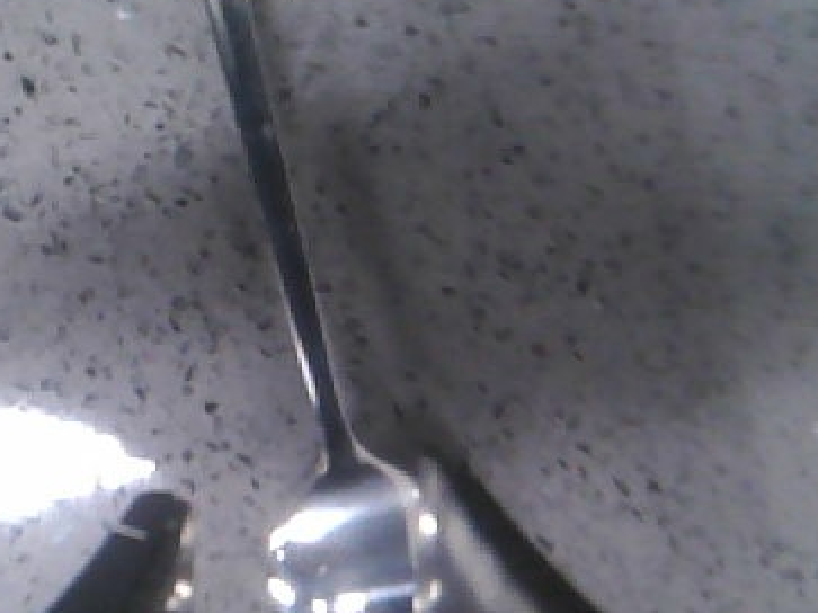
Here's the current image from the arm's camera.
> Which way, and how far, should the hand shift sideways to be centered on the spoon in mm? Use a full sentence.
In the left-right direction, the spoon is displaced from the claw by 6 millimetres right.
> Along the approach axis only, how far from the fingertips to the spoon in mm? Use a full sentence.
In the gripper's forward direction, the gap from the tips to the spoon measures 61 millimetres.
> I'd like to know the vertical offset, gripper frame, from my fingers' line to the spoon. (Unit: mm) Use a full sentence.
In the gripper frame, the vertical correction needed to align with the spoon is 50 millimetres down.
